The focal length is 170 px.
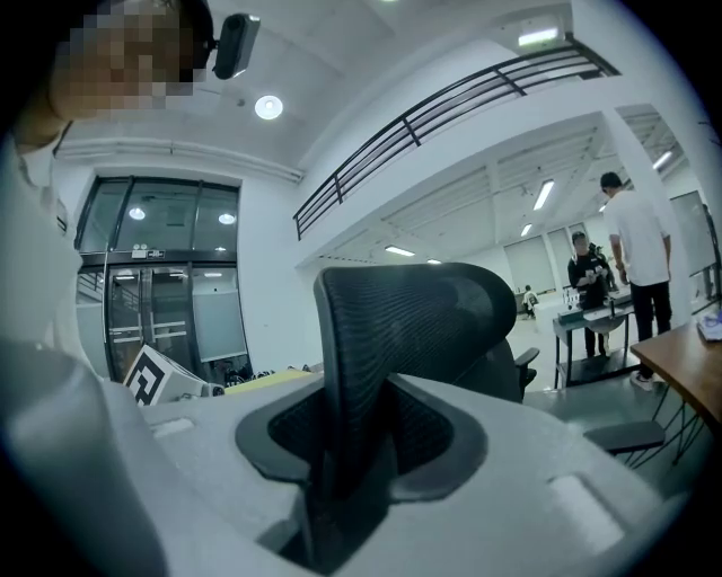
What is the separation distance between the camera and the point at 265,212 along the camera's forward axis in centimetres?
338.9

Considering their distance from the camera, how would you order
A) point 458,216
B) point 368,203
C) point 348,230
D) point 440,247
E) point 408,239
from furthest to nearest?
point 440,247 → point 408,239 → point 458,216 → point 348,230 → point 368,203

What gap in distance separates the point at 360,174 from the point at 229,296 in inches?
130.79

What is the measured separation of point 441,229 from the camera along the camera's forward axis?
3.704m

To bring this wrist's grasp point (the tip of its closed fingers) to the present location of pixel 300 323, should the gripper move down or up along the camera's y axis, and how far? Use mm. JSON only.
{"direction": "down", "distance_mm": 688}

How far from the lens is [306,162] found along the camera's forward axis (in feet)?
11.711

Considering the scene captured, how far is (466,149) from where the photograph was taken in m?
1.302

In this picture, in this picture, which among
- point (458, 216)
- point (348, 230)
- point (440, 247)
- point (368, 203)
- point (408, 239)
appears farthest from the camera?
point (440, 247)

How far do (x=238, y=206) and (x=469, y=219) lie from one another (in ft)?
16.882

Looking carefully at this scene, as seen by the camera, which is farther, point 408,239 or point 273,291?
point 408,239

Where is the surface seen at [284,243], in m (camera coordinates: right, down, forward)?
(-1.785, -1.069, 3.642)

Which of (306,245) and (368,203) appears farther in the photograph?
(306,245)

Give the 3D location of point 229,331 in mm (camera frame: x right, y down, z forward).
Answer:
(-2553, 797, 2740)

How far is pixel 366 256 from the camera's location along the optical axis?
15.942 feet

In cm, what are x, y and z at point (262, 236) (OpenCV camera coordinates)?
(-216.3, -117.5, 327.6)

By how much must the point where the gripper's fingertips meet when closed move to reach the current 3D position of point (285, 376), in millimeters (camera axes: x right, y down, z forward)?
(-533, 558, 962)

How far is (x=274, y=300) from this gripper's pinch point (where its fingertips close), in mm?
3655

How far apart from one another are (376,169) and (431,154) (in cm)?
93.6

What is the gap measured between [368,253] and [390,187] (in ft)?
8.692

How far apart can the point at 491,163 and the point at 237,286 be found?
4.644 meters

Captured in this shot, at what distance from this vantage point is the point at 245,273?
9.642 ft

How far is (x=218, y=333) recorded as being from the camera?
2589 mm

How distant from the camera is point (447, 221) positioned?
131.50 inches

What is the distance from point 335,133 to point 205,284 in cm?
409.7

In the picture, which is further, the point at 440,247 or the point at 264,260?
the point at 440,247

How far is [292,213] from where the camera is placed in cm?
391.9

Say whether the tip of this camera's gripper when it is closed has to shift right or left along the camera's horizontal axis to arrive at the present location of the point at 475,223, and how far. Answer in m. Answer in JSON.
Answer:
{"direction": "right", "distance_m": 2.769}
